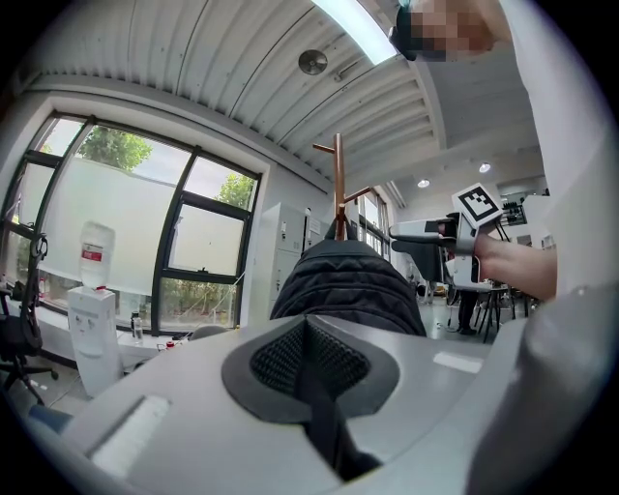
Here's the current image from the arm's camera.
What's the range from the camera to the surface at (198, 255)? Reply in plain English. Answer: The z-distance from the camera to the surface at (198, 255) is 1.42 metres.
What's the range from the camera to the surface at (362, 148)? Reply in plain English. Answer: The z-distance from the camera to the surface at (362, 148) is 1.91 metres.
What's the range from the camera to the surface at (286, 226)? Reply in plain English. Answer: The z-distance from the camera to the surface at (286, 226) is 1.39 metres.
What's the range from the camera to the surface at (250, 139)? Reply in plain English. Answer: The z-distance from the camera to the surface at (250, 139) is 1.55 metres.
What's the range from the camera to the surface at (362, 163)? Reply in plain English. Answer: The z-distance from the camera to the surface at (362, 163) is 2.23 metres.
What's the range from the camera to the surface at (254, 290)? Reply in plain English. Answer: The z-distance from the camera to the surface at (254, 290) is 1.41 metres.
